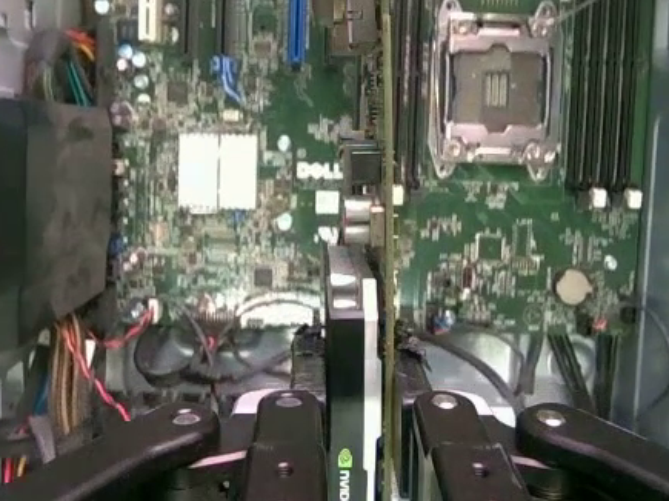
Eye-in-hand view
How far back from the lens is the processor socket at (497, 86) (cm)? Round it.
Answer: about 35 cm
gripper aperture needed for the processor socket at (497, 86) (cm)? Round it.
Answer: about 8 cm
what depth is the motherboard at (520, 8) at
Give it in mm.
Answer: about 347 mm
